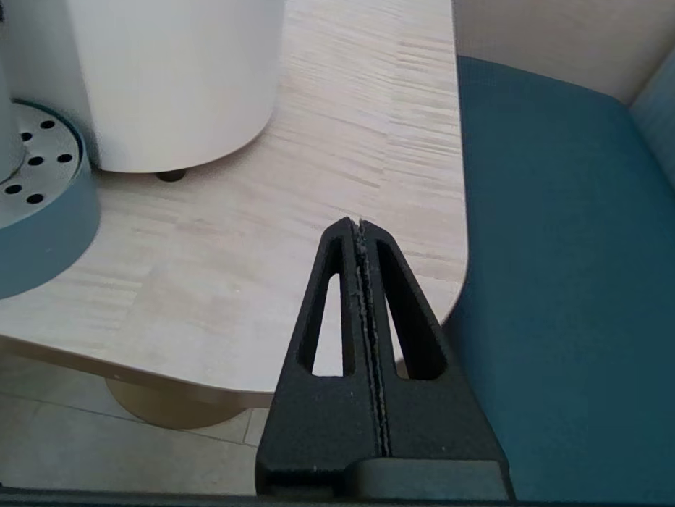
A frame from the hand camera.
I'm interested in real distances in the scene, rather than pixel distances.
Euclidean point x=587, y=74–point x=14, y=299 - 1320 mm
estimated 3D distance, point x=469, y=91 to point x=149, y=472 - 1012 mm
point x=406, y=64 depth from viewpoint - 474 mm
camera-nearest of point x=657, y=135 and point x=149, y=472 - point x=149, y=472
point x=469, y=91 observed depth - 1031 mm
